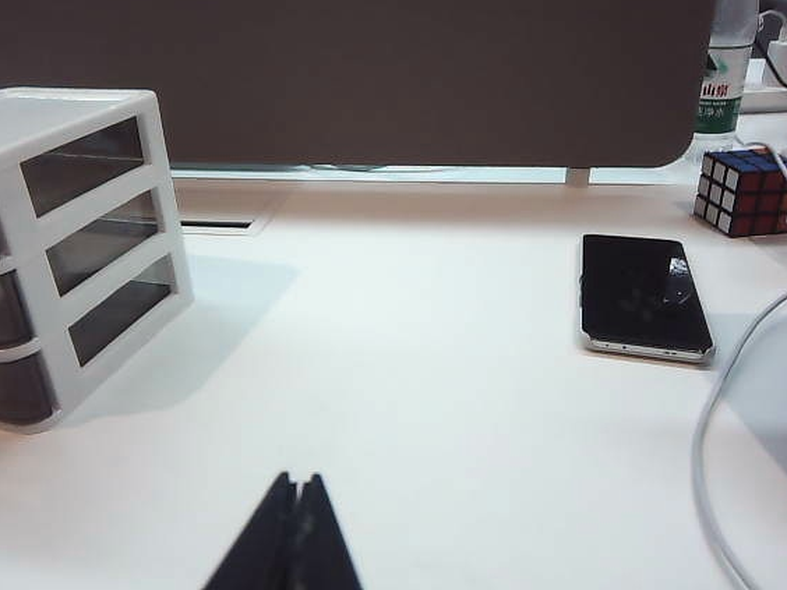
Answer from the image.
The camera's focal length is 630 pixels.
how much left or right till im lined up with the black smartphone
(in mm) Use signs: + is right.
+200
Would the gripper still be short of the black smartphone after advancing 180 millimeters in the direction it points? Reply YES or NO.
YES.
